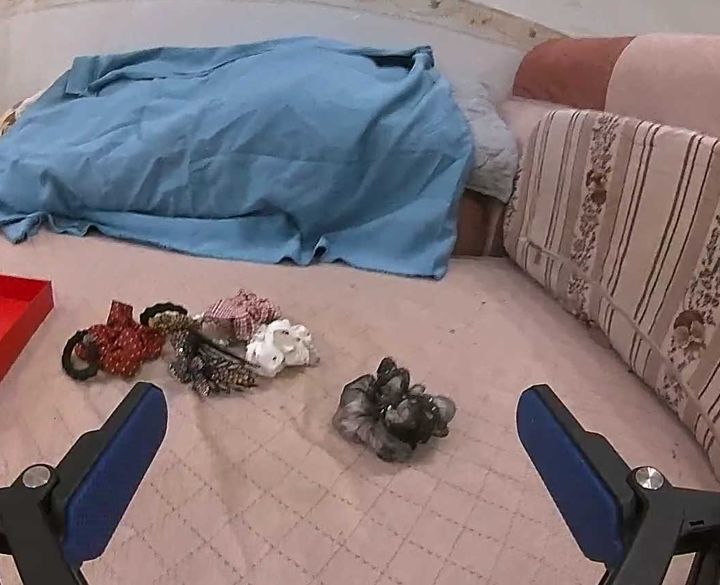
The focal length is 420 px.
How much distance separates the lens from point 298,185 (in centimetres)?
68.3

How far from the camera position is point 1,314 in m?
0.37

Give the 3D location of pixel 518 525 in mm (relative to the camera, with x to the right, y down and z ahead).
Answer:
(125, 184, 278)

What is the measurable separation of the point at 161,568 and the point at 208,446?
122 mm

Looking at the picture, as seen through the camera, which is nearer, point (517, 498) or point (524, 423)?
point (524, 423)

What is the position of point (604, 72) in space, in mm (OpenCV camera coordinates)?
(486, -420, 643)

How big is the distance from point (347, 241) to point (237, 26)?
624mm

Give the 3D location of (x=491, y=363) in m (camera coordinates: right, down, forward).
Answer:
(0.160, 0.088, 0.493)

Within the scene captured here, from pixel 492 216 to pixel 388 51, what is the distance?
456 millimetres

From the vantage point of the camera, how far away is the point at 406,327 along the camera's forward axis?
54.4cm

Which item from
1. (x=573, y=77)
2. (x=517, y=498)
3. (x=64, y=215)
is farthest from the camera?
(x=573, y=77)

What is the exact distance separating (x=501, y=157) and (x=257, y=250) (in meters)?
0.50

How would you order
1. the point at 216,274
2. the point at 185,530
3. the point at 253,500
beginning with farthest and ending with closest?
the point at 216,274 → the point at 253,500 → the point at 185,530

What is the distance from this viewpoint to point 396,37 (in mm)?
915

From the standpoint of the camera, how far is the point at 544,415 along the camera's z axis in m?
0.10

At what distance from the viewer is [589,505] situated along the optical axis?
0.07 metres

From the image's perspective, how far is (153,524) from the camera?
23.2cm

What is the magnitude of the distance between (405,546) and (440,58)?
3.477ft

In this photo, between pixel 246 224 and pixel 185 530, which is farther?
pixel 246 224

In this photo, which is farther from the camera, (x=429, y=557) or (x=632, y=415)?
(x=632, y=415)

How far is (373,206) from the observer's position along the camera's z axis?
2.450 ft

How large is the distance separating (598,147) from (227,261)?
0.61 meters

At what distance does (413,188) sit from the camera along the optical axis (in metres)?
0.75
